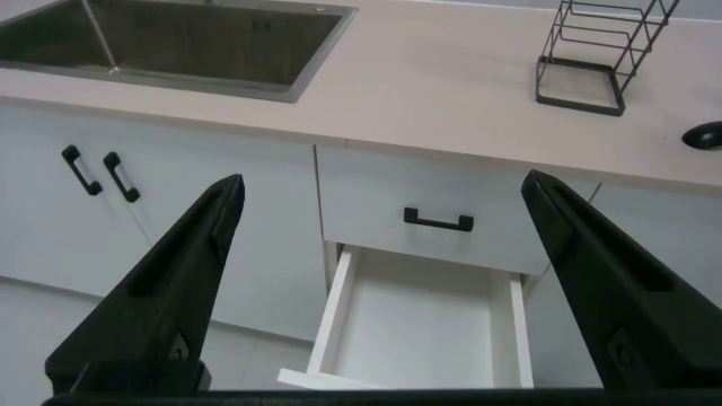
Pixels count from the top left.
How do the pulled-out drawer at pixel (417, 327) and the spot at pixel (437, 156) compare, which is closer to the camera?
The spot at pixel (437, 156)
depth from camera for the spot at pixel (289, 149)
Roughly 20.4 inches
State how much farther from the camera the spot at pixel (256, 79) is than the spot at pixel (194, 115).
Roughly 17.1 inches
